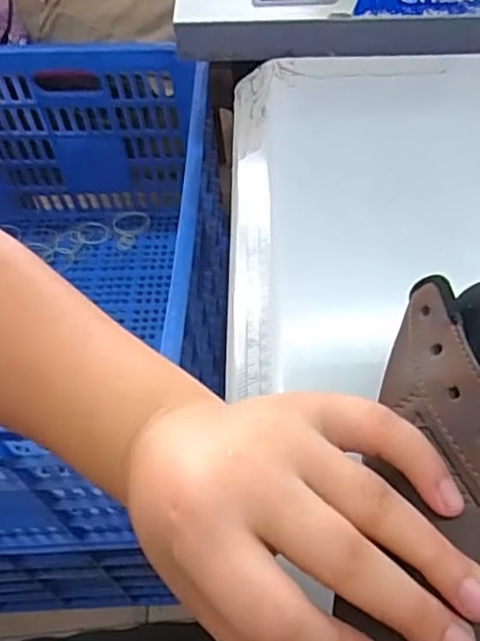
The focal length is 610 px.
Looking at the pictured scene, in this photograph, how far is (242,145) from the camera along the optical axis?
1.613 feet

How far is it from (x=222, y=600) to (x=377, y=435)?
0.231ft

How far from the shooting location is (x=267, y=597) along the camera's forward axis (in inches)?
6.76

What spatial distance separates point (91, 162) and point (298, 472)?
0.88m

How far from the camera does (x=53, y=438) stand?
270 millimetres

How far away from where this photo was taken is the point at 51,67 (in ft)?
2.84

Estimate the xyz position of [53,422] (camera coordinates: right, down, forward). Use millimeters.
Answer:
(-76, 43, 266)

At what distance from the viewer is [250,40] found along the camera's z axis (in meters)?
0.55

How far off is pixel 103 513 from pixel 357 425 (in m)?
0.55

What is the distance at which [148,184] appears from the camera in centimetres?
103.3

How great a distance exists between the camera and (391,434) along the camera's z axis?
19.8cm

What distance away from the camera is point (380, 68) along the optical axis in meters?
0.51

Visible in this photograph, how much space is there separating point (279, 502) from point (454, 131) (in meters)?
0.38

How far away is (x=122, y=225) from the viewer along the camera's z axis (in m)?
1.02

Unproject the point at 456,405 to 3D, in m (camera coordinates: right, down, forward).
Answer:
(0.078, 0.030, 0.207)

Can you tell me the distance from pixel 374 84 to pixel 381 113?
0.04 m

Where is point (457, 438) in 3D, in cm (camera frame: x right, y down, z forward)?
(7.7, 4.2, 20.4)

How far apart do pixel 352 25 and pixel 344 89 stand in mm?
82
